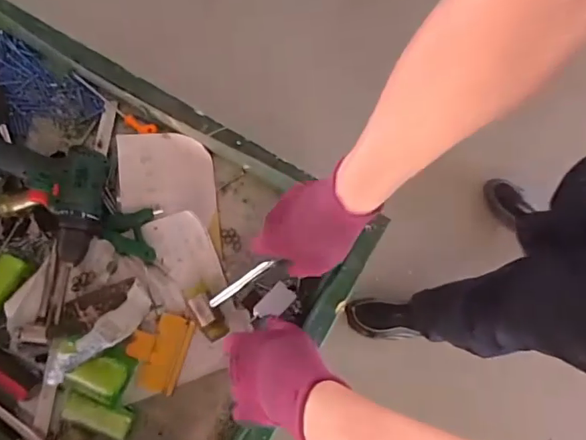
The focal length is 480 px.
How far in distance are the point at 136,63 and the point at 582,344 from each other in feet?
3.845

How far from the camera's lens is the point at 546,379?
1244mm

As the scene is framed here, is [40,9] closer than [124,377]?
No

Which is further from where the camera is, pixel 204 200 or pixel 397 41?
pixel 397 41

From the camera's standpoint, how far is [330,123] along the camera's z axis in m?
1.435

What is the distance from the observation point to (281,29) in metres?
1.280

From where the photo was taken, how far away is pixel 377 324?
1.234 meters

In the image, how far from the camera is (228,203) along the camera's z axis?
66.7 cm

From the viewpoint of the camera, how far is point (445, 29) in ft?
1.035

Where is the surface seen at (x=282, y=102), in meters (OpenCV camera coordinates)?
(-0.031, -0.344, 1.403)

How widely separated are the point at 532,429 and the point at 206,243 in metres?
1.033

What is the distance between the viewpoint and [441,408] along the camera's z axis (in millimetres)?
1273

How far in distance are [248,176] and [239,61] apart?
0.758 m

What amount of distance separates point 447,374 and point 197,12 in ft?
3.783

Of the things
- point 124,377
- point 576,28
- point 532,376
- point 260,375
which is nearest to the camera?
point 576,28

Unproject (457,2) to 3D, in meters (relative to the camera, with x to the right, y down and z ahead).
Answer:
(0.102, -0.136, 0.307)

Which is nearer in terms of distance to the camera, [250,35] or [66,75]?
[66,75]

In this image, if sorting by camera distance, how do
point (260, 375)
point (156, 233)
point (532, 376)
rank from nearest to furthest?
point (260, 375)
point (156, 233)
point (532, 376)

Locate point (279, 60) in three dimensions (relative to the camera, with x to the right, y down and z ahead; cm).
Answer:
(-3.9, -44.3, 133.4)

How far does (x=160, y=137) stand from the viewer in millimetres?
660

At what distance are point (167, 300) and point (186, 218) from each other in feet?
0.368

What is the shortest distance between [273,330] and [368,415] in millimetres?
154

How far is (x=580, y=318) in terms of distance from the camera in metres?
0.613
